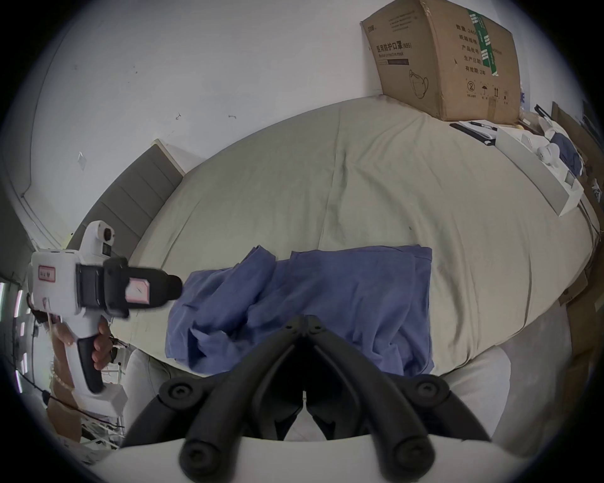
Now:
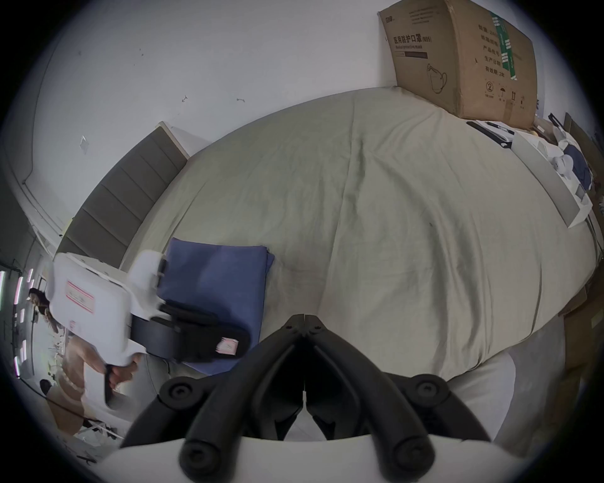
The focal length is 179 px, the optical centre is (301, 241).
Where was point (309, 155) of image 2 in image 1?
[296, 169]
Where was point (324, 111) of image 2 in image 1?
[312, 124]
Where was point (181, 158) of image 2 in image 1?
[177, 175]
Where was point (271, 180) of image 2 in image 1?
[262, 195]
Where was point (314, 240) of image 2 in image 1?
[300, 249]
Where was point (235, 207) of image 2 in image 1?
[228, 222]
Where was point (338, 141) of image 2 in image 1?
[324, 154]
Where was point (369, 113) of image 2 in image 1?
[354, 124]
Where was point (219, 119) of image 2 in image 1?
[212, 135]
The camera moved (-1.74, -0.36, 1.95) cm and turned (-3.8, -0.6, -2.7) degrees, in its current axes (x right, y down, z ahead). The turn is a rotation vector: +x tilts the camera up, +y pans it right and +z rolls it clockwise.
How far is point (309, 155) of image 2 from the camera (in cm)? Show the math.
In image 1: (296, 169)
Lens distortion: too large to triangulate
Estimated depth ~ 40.4 cm
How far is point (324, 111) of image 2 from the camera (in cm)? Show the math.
In image 1: (312, 124)
Lens distortion: too large to triangulate
Estimated depth ~ 59.1 cm
